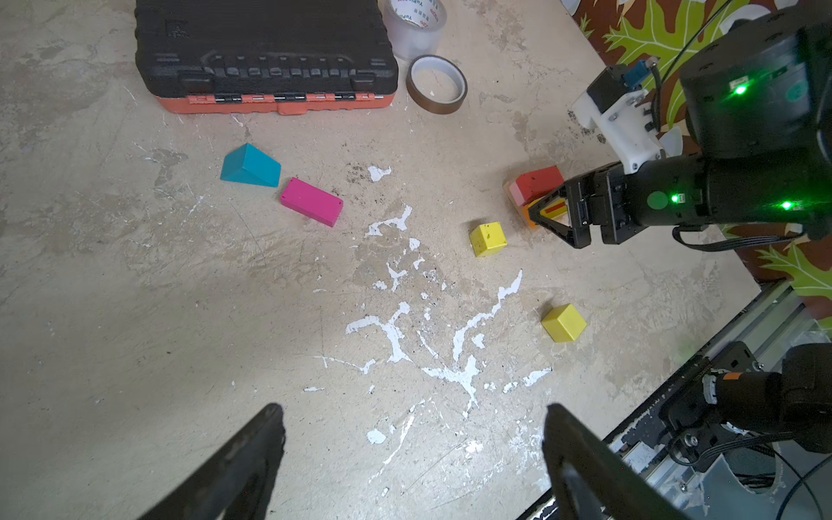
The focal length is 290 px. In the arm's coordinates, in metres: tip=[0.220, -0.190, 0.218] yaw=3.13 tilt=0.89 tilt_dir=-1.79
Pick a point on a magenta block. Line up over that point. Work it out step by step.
Magenta block: pixel (313, 203)
Spot straight below the gripper: (357, 401)
Gap right in the picture: about -0.060 m
Gap up in the picture: about 0.185 m
Picture right, in the arm's axes = (cos(yaw), sin(yaw)) = (cos(3.13), sin(3.13)) = (-1.000, 0.012)
Picture up, in the arm's axes = (-sin(yaw), cos(yaw)) = (-0.012, -1.000)
Move = gap right * picture right + gap up * picture up = -0.060 * (-1.000, 0.012) + 0.185 * (-0.012, -1.000) = (0.058, -0.186) m
Target = tip + move = (0.220, -0.190) + (0.058, -0.186) = (0.278, -0.376) m
Length of the move = sqrt(0.058^2 + (-0.186)^2) = 0.195 m
Lined up before the move (within 0.02 m)? 0.195 >= 0.02, so no
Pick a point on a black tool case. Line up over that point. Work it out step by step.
Black tool case: pixel (226, 56)
Spot straight below the gripper: (357, 401)
Gap right in the picture: about -0.158 m
Gap up in the picture: about 0.304 m
Picture right, in the arm's axes = (cos(yaw), sin(yaw)) = (cos(3.13), sin(3.13)) = (-1.000, 0.012)
Picture up, in the arm's axes = (-sin(yaw), cos(yaw)) = (-0.012, -1.000)
Move = gap right * picture right + gap up * picture up = -0.158 * (-1.000, 0.012) + 0.304 * (-0.012, -1.000) = (0.154, -0.306) m
Target = tip + move = (0.220, -0.190) + (0.154, -0.306) = (0.374, -0.496) m
Length of the move = sqrt(0.154^2 + (-0.306)^2) = 0.343 m
Lined up before the move (within 0.02 m)? 0.343 >= 0.02, so no
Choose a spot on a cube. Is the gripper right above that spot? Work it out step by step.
Cube: pixel (564, 323)
Spot straight below the gripper: (357, 401)
Gap right in the picture: about 0.230 m
Gap up in the picture: about 0.073 m
Picture right, in the arm's axes = (cos(yaw), sin(yaw)) = (cos(3.13), sin(3.13)) = (-1.000, 0.012)
Picture up, in the arm's axes = (-sin(yaw), cos(yaw)) = (-0.012, -1.000)
Move = gap right * picture right + gap up * picture up = 0.230 * (-1.000, 0.012) + 0.073 * (-0.012, -1.000) = (-0.231, -0.070) m
Target = tip + move = (0.220, -0.190) + (-0.231, -0.070) = (-0.011, -0.260) m
Length of the move = sqrt((-0.231)^2 + (-0.070)^2) = 0.241 m
Lined up (within 0.02 m)? 0.241 >= 0.02, so no
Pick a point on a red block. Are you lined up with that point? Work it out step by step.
Red block: pixel (533, 185)
Spot straight below the gripper: (357, 401)
Gap right in the picture: about 0.200 m
Gap up in the picture: about 0.229 m
Picture right, in the arm's axes = (cos(yaw), sin(yaw)) = (cos(3.13), sin(3.13)) = (-1.000, 0.012)
Picture up, in the arm's axes = (-sin(yaw), cos(yaw)) = (-0.012, -1.000)
Move = gap right * picture right + gap up * picture up = 0.200 * (-1.000, 0.012) + 0.229 * (-0.012, -1.000) = (-0.203, -0.227) m
Target = tip + move = (0.220, -0.190) + (-0.203, -0.227) = (0.017, -0.417) m
Length of the move = sqrt((-0.203)^2 + (-0.227)^2) = 0.305 m
Lined up (within 0.02 m)? 0.305 >= 0.02, so no
